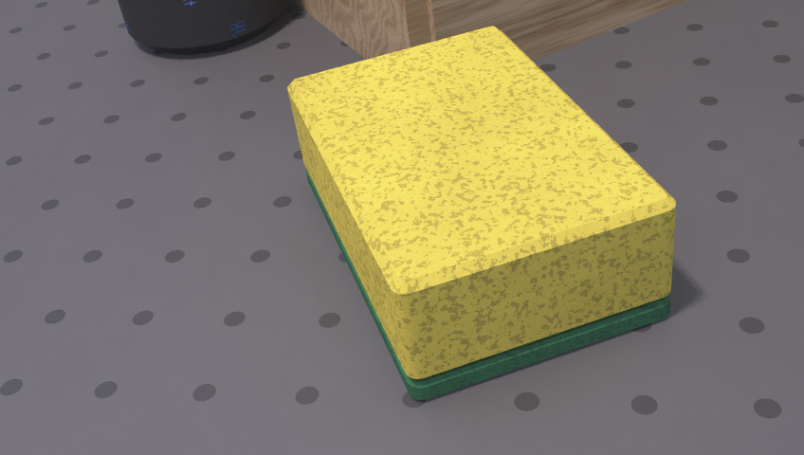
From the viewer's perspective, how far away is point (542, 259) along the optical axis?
209 millimetres

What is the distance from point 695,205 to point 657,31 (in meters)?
0.105

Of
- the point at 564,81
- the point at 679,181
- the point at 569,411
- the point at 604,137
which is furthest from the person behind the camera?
the point at 564,81

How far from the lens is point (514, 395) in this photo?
8.68 inches

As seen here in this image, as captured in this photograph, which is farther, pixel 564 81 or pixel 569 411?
pixel 564 81

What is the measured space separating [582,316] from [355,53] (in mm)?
177

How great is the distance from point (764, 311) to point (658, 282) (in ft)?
0.096

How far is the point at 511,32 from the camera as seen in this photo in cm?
33.3

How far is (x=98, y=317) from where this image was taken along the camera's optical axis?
0.856 ft

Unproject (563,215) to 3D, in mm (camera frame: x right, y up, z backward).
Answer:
(36, 3, -213)

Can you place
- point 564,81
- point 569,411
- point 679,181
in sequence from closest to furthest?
point 569,411 < point 679,181 < point 564,81

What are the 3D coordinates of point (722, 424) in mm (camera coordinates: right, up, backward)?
(69, -42, -207)

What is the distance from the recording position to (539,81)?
0.856 feet

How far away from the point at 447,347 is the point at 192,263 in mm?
94

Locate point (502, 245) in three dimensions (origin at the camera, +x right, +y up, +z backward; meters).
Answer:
(0.022, -0.004, -0.207)

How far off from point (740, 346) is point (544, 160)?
62 mm

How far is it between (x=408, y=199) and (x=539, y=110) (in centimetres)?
4.8

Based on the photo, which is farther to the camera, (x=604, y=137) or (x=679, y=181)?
(x=679, y=181)

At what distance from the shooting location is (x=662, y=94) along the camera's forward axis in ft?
1.034

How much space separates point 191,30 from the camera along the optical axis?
1.212 ft

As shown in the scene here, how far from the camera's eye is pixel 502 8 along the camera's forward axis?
325 millimetres

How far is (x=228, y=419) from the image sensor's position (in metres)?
0.226
